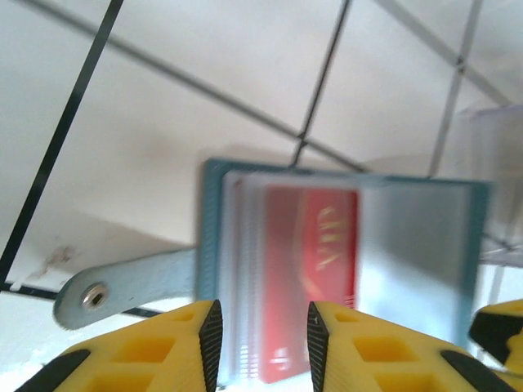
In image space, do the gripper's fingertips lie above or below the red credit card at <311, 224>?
Below
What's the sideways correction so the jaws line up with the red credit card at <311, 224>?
Right: 2.2 centimetres
